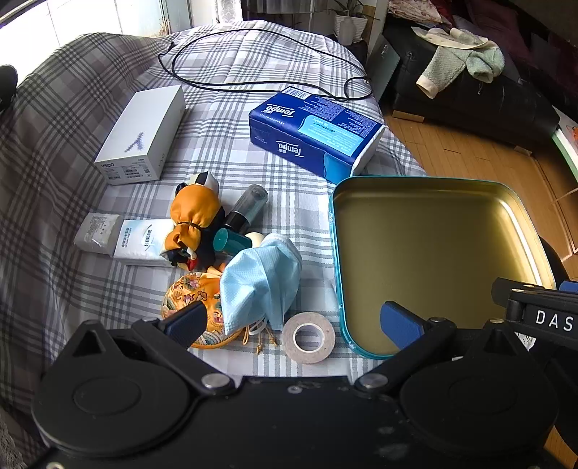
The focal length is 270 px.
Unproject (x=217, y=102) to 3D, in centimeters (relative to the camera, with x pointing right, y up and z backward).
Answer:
(-13.9, 24.1, -42.3)

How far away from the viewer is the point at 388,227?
314mm

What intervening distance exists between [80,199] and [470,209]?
0.558 metres

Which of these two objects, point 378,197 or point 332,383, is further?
point 378,197

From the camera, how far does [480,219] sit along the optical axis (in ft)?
1.064

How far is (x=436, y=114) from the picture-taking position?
0.981 m

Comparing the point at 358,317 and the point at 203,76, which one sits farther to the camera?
the point at 203,76

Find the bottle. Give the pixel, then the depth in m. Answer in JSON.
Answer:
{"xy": [249, 206], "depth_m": 0.293}

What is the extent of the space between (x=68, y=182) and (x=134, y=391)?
0.375 metres

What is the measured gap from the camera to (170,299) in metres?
0.221

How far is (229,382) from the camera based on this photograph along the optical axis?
5.8 cm

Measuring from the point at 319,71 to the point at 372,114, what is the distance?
16.6 centimetres

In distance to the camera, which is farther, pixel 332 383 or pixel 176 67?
pixel 176 67

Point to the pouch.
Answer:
[188,296]

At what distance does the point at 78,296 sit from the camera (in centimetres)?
25.2

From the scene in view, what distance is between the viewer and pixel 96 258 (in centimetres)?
28.0

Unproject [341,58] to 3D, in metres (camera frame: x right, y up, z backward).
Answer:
(0.107, 0.431, -0.539)

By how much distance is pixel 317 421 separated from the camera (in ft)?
0.154

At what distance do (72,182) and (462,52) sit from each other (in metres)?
1.252
